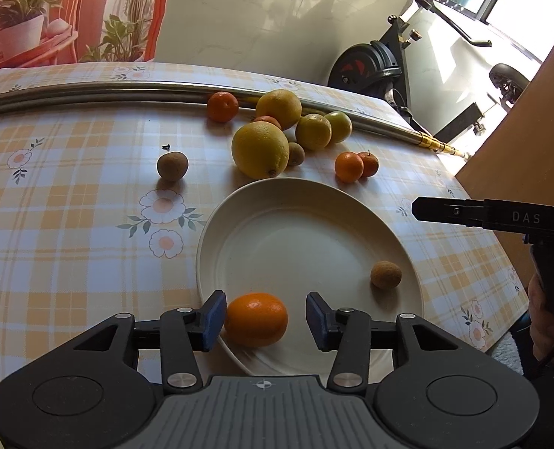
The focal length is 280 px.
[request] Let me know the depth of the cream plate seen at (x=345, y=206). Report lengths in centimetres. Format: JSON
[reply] {"estimate_cm": 27.4}
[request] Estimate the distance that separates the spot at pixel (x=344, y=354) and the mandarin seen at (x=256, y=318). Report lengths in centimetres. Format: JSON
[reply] {"estimate_cm": 8.2}
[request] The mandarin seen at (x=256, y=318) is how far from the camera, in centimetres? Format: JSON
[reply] {"estimate_cm": 14.7}
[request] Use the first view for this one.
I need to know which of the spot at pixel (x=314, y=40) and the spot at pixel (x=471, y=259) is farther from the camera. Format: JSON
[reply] {"estimate": "spot at pixel (x=314, y=40)"}
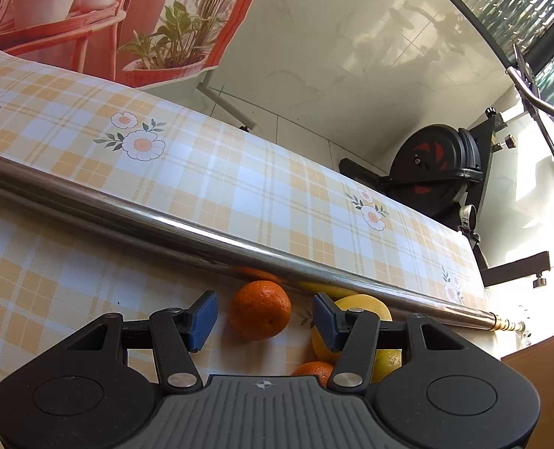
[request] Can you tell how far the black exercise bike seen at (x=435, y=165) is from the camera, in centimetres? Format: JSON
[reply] {"estimate_cm": 103.8}
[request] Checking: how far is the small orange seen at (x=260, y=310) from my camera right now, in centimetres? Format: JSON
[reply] {"estimate_cm": 16.2}
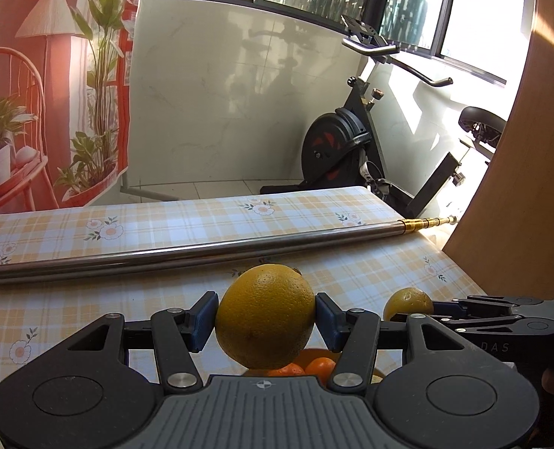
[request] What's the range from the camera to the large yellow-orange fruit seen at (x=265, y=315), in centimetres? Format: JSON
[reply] {"estimate_cm": 11.6}
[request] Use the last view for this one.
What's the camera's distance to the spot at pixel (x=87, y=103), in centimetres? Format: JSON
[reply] {"estimate_cm": 70.1}
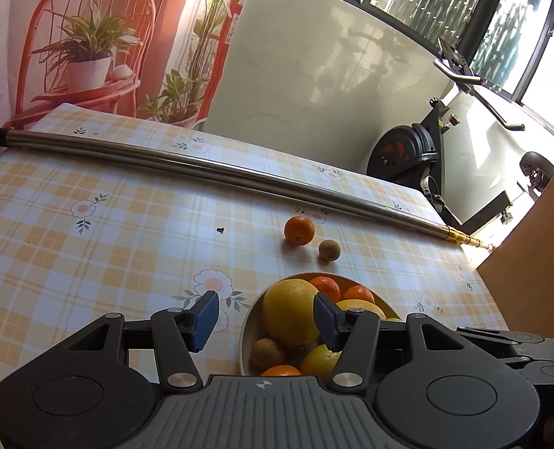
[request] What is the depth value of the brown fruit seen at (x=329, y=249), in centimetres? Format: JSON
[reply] {"estimate_cm": 34.7}
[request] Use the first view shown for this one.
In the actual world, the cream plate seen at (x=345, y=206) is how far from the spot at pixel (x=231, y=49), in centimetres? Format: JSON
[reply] {"estimate_cm": 134.0}
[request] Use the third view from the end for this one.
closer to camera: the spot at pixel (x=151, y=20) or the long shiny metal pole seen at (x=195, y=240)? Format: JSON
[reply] {"estimate": "long shiny metal pole seen at (x=195, y=240)"}
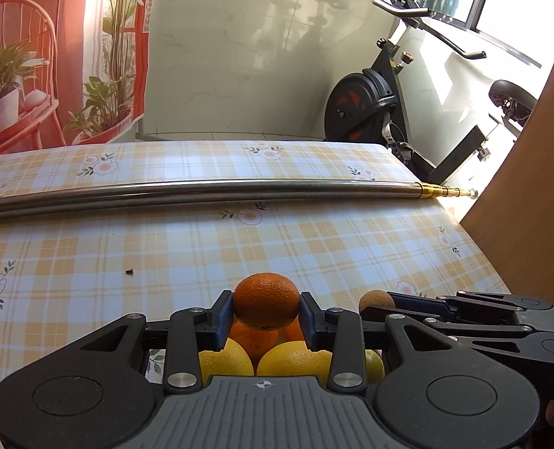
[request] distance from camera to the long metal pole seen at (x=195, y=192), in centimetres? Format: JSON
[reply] {"estimate_cm": 32.4}
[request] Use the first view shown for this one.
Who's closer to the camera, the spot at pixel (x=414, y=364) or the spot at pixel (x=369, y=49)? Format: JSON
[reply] {"estimate": "spot at pixel (x=414, y=364)"}
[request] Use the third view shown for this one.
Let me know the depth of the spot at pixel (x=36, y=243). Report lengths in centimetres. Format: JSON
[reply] {"estimate_cm": 30.5}
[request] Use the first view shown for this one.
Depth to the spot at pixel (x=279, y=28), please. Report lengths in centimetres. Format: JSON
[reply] {"estimate_cm": 120.8}
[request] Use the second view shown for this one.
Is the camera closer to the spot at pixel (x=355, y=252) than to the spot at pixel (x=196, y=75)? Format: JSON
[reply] {"estimate": true}
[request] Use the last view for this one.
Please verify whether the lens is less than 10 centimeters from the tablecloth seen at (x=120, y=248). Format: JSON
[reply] {"estimate": false}
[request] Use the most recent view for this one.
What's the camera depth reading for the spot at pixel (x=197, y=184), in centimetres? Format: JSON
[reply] {"estimate_cm": 32.4}
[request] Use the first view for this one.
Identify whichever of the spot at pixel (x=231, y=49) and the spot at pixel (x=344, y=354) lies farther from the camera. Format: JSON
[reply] {"estimate": "spot at pixel (x=231, y=49)"}
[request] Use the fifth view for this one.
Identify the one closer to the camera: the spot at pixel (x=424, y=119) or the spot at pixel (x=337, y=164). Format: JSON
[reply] {"estimate": "spot at pixel (x=337, y=164)"}
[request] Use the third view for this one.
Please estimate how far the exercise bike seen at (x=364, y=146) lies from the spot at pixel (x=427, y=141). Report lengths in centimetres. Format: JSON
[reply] {"estimate_cm": 33.0}
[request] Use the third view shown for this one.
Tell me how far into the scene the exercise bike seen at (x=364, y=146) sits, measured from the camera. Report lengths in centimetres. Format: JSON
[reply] {"estimate_cm": 117.9}
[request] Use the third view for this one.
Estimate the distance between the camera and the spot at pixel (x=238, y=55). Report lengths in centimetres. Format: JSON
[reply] {"estimate_cm": 119.3}
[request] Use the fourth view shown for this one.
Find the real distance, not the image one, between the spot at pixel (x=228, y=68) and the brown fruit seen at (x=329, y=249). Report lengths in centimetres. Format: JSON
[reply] {"estimate_cm": 121.7}
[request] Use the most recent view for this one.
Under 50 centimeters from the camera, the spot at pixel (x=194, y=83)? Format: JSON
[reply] {"estimate": false}
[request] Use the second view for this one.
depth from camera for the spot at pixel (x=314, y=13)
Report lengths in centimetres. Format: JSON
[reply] {"estimate_cm": 87.4}
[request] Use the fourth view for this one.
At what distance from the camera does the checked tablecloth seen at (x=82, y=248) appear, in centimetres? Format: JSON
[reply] {"estimate_cm": 23.4}
